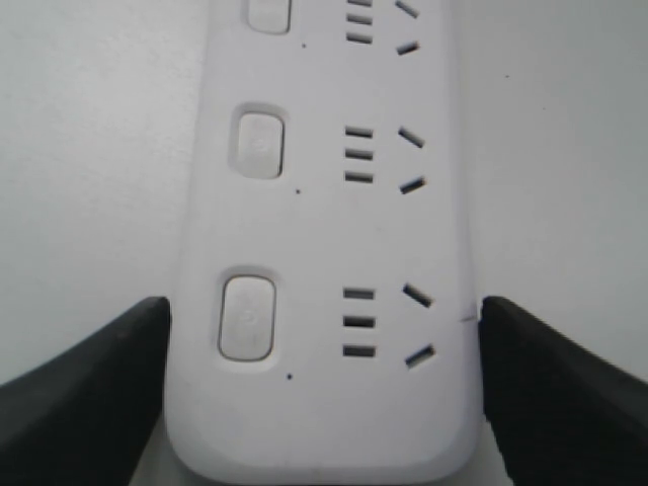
(1) Pick the nearer of the spot at pixel (x=148, y=80) and the spot at pixel (x=357, y=390). Tell me briefly.
Solution: That would be the spot at pixel (x=357, y=390).
(2) How much distance lies between the spot at pixel (x=357, y=390) and the spot at pixel (x=111, y=154), point to point? Tell me briefly.
Solution: I'd say 0.090 metres.
(3) The spot at pixel (x=608, y=216): how much farther than the spot at pixel (x=111, y=154)? Tell me briefly.
Solution: That's about 0.031 metres.
(4) Is the camera closer to the spot at pixel (x=72, y=99) than to the spot at pixel (x=424, y=292)?
Solution: No
(5) What's the depth of the spot at pixel (x=409, y=292) in this frame? Tell me briefly.
Solution: That's 0.117 metres.
